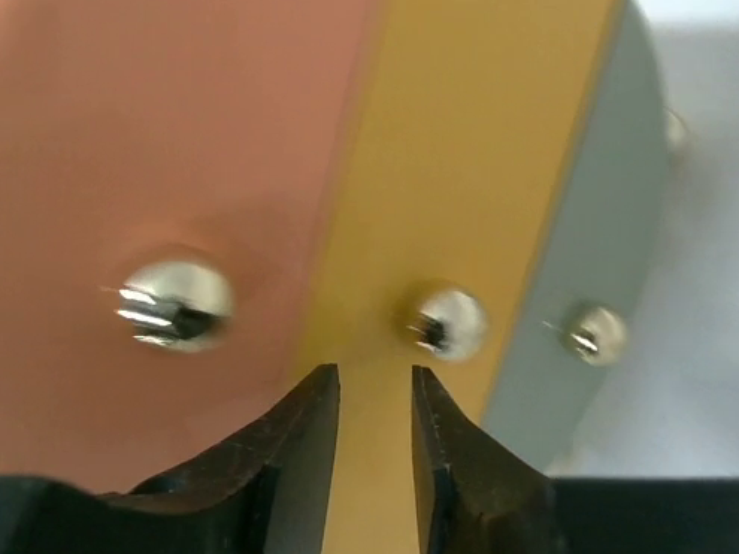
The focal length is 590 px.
Prompt: Where along the depth axis is the surface at x=582, y=311, counting from the camera?
[A] 37 cm
[B] 12 cm
[C] 21 cm
Response: C

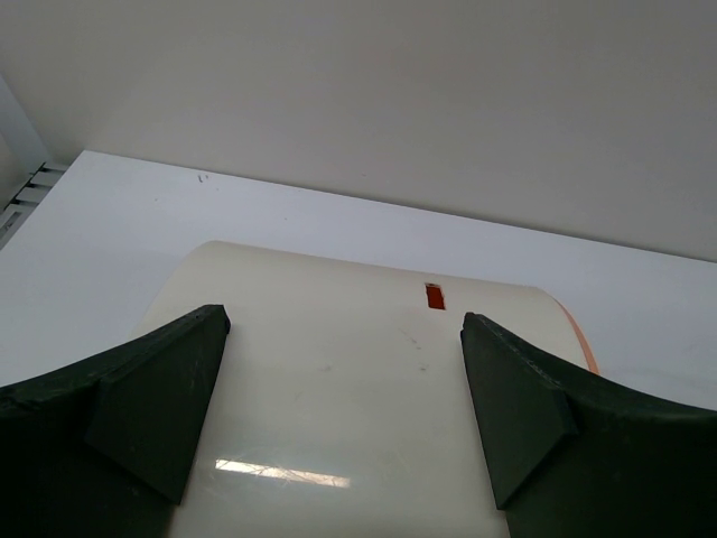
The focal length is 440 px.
Prompt: Where along the depth axis is the surface at x=406, y=18, counting from the camera?
[A] 13 cm
[B] 22 cm
[C] 39 cm
[D] 69 cm
Response: C

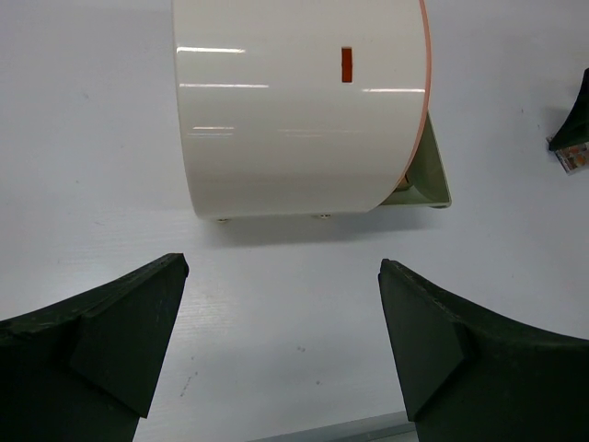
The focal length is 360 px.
Prompt: Where along the depth axis is the surface at x=513, y=390, counting from the camera?
[A] 6 cm
[B] 4 cm
Response: A

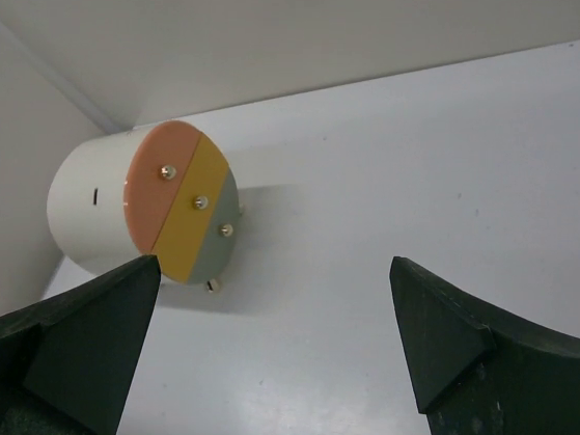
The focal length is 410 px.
Prompt: Where along the depth axis is the surface at x=575, y=29, counting from the camera?
[A] 248 cm
[B] 483 cm
[C] 127 cm
[D] 65 cm
Response: D

